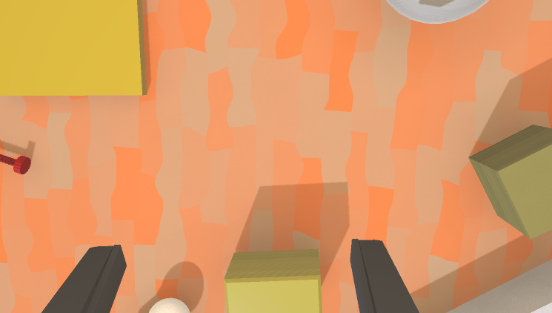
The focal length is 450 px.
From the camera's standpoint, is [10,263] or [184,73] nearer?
[184,73]

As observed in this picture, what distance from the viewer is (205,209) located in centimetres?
24.8

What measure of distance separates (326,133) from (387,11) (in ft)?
0.22

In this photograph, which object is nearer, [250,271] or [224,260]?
[250,271]

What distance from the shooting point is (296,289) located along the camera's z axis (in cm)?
21.4

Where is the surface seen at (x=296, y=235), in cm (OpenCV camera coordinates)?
(1.1, 4.3, 24.7)

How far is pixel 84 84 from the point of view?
23.3 centimetres

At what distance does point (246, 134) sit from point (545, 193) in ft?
0.47

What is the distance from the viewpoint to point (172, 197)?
0.25m

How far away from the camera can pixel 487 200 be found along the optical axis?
238 mm

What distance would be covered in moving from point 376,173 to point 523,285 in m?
0.10

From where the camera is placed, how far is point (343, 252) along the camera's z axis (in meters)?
0.25

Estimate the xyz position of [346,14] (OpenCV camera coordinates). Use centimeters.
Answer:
(3.5, -7.1, 22.6)

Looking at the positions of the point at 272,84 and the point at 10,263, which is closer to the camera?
the point at 272,84

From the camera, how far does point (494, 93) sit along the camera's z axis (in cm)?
22.8

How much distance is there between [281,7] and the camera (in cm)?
22.7

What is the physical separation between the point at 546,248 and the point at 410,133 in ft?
0.32
